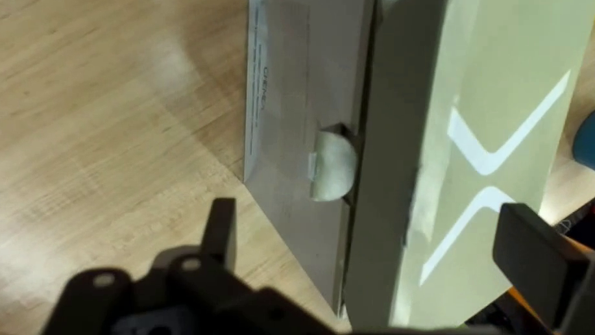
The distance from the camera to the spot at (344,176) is 20 cm.
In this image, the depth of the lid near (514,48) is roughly 18 cm.
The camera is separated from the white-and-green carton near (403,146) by 17 cm.
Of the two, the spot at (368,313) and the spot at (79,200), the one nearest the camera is the spot at (368,313).
